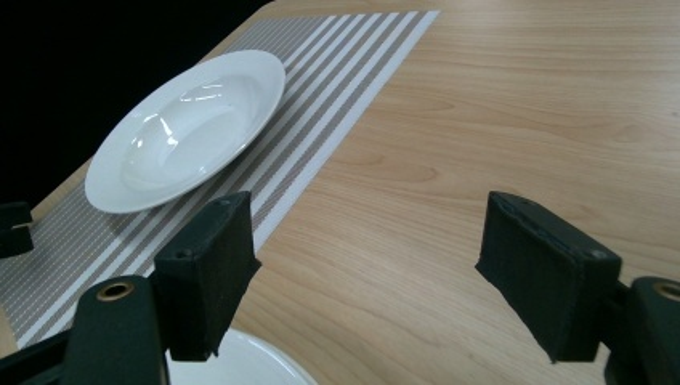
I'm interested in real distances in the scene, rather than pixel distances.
Prompt: Measure the straight-line distance from pixel (440,60) to pixel (425,122). A rough figure will do.
Response: 78 mm

Prompt: camera to pixel (170,183) distance pls
A rough figure will do.
Response: 316 mm

Prompt: Compare pixel (579,233) with pixel (353,356): which one is closer to the camera?
Response: Pixel (579,233)

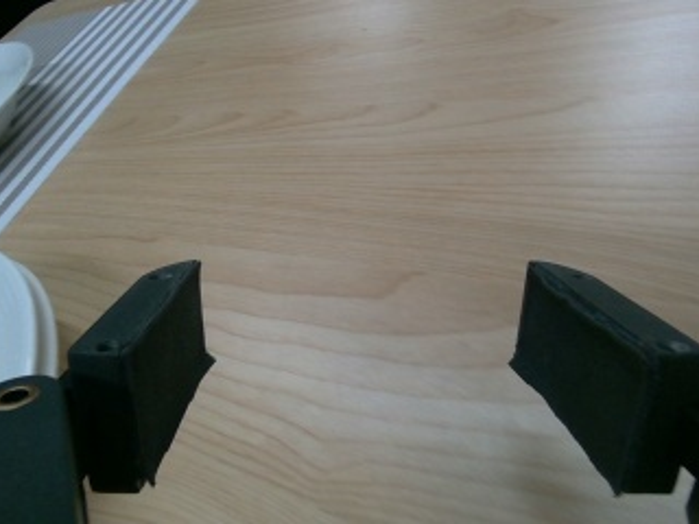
Prompt: Measure the straight-line distance from pixel (129,243) to pixel (285,463). A rough figure will do.
Response: 148 mm

Prompt: camera to pixel (129,243) distance pls
A rough figure will do.
Response: 239 mm

Prompt: Compare pixel (285,463) with pixel (29,236): which one is closer to the camera?
Response: Pixel (285,463)

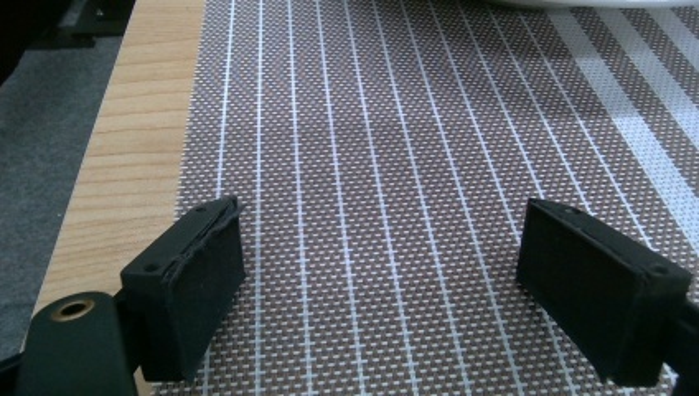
Prompt: Measure the straight-line distance from pixel (584,197) to pixel (605,256). A rough figure will do.
Response: 58 mm

Prompt: camera to pixel (498,320) distance pls
A rough figure will do.
Response: 95 mm

Prompt: Compare pixel (605,256) with pixel (294,368): which one is closer to the camera?
Response: Pixel (605,256)

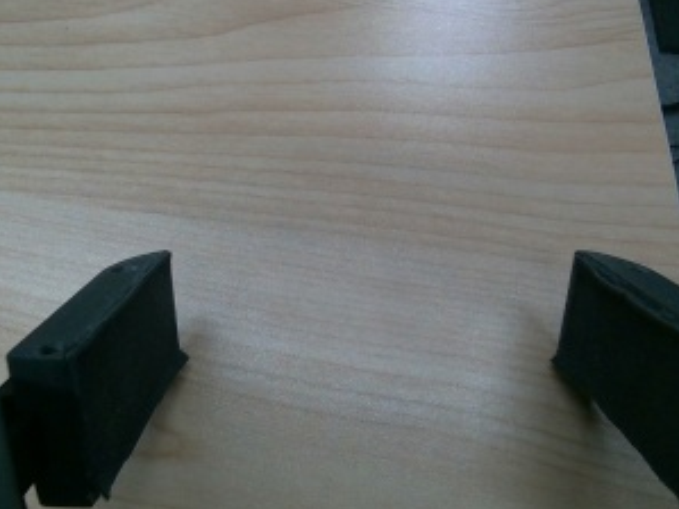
Prompt: Measure the straight-line distance from pixel (648,182) to pixel (305,123). A rough figure will do.
Response: 90 mm

Prompt: camera to pixel (648,182) distance pls
A rough figure will do.
Response: 127 mm

Prompt: Compare pixel (636,53) with pixel (23,278): which one is closer to the camera?
Response: Pixel (23,278)

